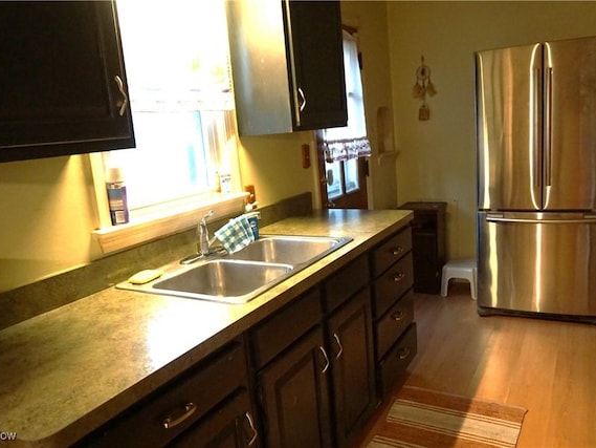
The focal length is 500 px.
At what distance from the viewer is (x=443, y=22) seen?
3.90 m

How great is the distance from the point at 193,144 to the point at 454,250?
275 centimetres

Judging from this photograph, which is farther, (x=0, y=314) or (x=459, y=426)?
(x=459, y=426)

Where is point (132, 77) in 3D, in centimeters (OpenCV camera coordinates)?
(-59, -52, 178)

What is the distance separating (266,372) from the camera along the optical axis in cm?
146

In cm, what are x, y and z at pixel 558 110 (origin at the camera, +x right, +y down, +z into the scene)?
(153, -66, 295)

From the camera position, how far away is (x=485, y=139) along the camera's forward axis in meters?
3.17

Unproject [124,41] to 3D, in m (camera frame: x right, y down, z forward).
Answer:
(-0.61, -0.64, 1.74)

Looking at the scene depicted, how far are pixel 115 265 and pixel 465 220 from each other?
3.15m

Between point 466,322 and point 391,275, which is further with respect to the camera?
point 466,322

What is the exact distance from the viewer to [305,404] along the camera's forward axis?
5.48 feet

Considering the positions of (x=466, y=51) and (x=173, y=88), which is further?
(x=466, y=51)

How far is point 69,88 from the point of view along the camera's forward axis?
1252 mm

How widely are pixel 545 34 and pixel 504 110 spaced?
3.28 ft

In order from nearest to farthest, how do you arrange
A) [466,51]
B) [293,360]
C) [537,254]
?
[293,360] → [537,254] → [466,51]

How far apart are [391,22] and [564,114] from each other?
5.67 feet

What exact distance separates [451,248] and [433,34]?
1.73m

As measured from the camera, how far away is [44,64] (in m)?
1.19

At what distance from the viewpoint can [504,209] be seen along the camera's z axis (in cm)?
320

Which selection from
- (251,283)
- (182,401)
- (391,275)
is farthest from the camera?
(391,275)

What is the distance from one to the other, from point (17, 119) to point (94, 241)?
58 centimetres

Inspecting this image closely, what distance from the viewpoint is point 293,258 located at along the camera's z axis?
7.05ft

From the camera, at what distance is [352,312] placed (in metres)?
1.96
